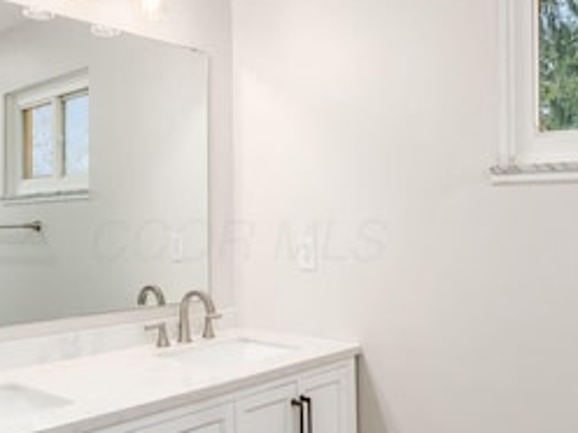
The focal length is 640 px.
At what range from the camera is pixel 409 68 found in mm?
2073

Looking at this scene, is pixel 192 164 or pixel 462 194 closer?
pixel 462 194

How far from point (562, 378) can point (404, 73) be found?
1.01m

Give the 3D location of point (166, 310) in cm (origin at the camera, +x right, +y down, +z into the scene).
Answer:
(-45, 34, 227)

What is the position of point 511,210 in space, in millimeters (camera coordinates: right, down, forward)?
(617, -13, 1873)

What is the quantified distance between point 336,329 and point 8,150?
1.21m

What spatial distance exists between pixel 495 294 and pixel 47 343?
133 cm

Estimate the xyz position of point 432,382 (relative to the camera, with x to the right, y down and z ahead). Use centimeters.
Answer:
(43, 51, 200)

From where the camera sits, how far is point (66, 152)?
1993 millimetres

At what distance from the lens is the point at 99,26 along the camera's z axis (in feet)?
6.75

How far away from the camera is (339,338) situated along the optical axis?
2.22 metres

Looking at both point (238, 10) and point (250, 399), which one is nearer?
point (250, 399)

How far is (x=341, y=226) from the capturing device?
2.21 meters

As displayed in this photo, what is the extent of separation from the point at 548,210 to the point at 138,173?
129 centimetres

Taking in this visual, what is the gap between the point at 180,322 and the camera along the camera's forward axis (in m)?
2.24

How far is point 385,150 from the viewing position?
2.11 metres

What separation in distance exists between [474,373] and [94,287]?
1.21 m

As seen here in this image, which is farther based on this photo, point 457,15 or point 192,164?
point 192,164

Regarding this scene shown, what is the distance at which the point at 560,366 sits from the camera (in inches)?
70.5

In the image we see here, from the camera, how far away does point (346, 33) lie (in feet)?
7.28

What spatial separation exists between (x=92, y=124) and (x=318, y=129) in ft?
2.52
